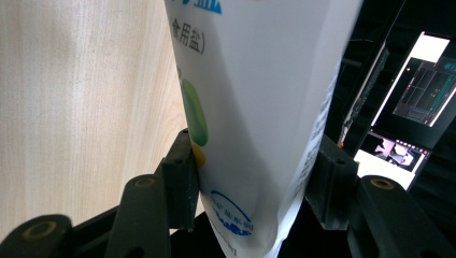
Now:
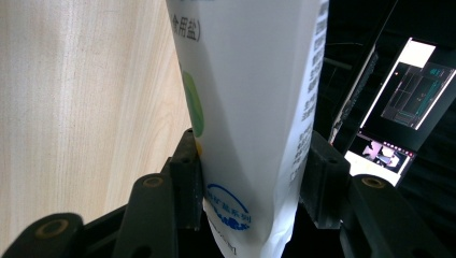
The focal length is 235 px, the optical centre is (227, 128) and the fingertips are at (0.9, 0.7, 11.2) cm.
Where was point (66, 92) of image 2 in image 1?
[77, 95]
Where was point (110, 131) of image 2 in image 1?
[121, 133]
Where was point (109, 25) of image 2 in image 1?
[119, 25]
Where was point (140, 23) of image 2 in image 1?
[150, 22]
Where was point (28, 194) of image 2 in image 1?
[42, 197]
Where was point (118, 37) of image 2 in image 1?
[129, 37]
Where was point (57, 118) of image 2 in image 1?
[70, 121]
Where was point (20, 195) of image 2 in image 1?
[35, 198]
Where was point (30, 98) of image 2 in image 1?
[43, 101]
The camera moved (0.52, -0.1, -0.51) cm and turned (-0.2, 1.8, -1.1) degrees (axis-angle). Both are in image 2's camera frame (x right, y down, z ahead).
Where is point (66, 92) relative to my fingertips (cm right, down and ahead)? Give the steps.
In image 1: (77, 95)
Lens distortion: small
With the camera's turn undone = (77, 95) rotated by (0.2, -1.8, 1.1) degrees = (67, 90)
Disparity in y = 90 − 92 = -2 px, too small to triangulate
Depth by eye ≈ 17.4 cm
Right of the camera ≈ -12.1 cm
Down from the camera ≈ -2.7 cm
From the fingertips = (right, down, depth) − fingertips = (-12.1, -2.7, 17.4) − (0.9, 0.7, 11.2) = (-13.0, -3.4, 6.2) cm
Between the fingers? no
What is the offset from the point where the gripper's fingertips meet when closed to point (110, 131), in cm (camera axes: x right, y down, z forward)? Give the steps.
In image 1: (121, 133)
Lens distortion: small
With the camera's turn undone = (121, 133) rotated by (0.2, -1.8, 1.1) degrees = (112, 130)
Disparity in x = 112 − 110 = 2 px, too small to triangulate
Depth by eye ≈ 22.3 cm
Right of the camera = (x − centre x) × depth ÷ focal length = (110 − 227) × 22.3 ÷ 235 = -11.1 cm
Down from the camera = (y − centre y) × depth ÷ focal length = (131 − 128) × 22.3 ÷ 235 = 0.3 cm
From the fingertips = (right, down, depth) − fingertips = (-11.1, 0.3, 22.3) − (0.9, 0.7, 11.2) = (-12.0, -0.4, 11.1) cm
Between the fingers? no
